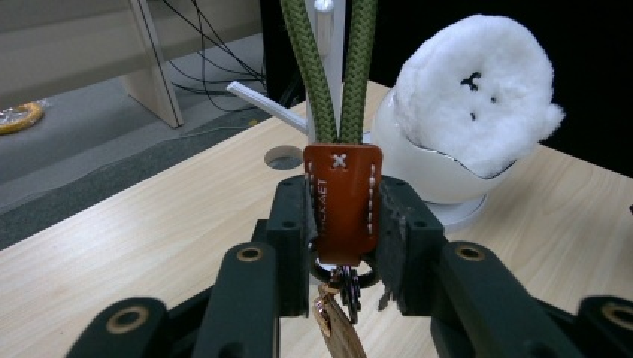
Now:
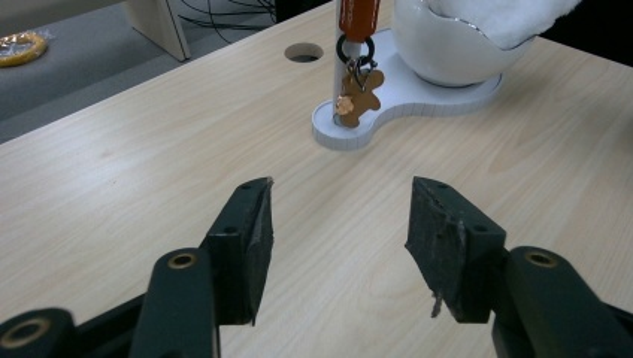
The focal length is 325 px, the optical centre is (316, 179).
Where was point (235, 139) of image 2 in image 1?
[203, 270]
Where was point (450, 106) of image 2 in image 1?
hidden
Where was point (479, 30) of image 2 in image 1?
[458, 161]
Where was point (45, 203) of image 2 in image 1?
out of view
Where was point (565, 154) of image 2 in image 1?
[562, 284]
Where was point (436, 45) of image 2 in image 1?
[416, 172]
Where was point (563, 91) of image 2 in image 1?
[551, 202]
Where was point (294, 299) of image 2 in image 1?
out of view
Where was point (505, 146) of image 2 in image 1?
hidden
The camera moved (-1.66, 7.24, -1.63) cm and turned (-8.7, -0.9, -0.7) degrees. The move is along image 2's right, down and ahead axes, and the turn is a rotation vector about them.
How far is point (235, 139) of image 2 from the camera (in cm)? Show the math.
In image 1: (203, 270)
Lens distortion: small
With the camera's turn undone = (203, 270) rotated by (8.7, 0.9, 0.7) degrees = (211, 217)
Disparity in y = 217 - 139 = 78 px
Pixels from centre = 217 - 179 = 38 px
Depth = (focal length * move down - pixels from centre * move ahead) / disparity = (325 * 7.24 - 38 * (-1.63)) / 78 = (2353 - (-61.94)) / 78 = 2414.94 / 78 = 31.0 cm
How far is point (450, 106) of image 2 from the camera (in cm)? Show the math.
In image 1: hidden, so can't triangulate
Estimated depth ~ 31.7 cm
